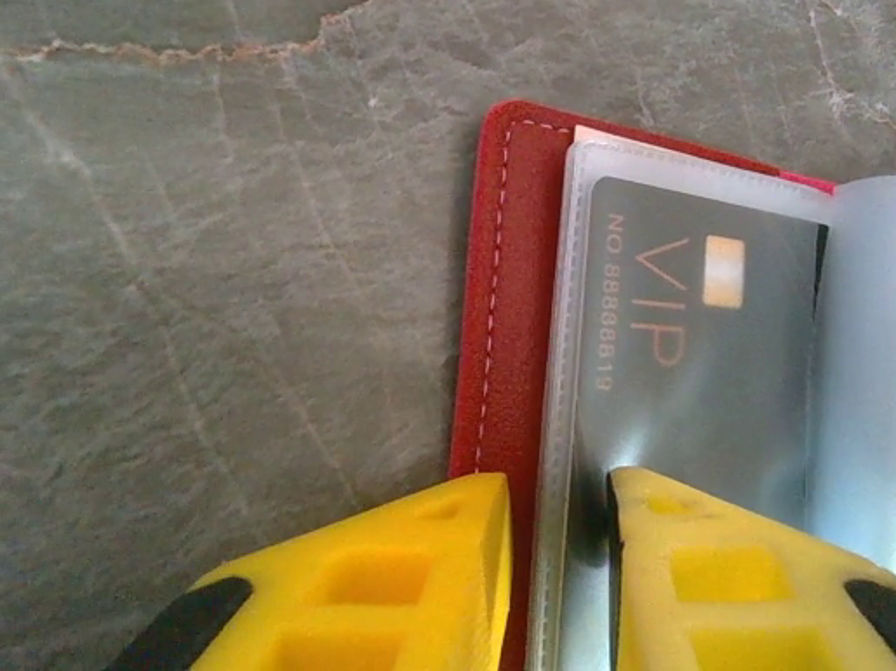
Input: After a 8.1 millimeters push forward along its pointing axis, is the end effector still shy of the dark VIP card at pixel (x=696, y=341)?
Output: yep
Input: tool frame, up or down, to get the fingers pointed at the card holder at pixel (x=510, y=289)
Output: up
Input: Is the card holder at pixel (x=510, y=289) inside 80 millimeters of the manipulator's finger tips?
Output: yep
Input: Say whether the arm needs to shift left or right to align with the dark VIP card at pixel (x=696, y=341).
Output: right
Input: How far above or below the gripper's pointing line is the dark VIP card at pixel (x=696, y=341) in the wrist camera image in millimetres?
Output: 15 millimeters up
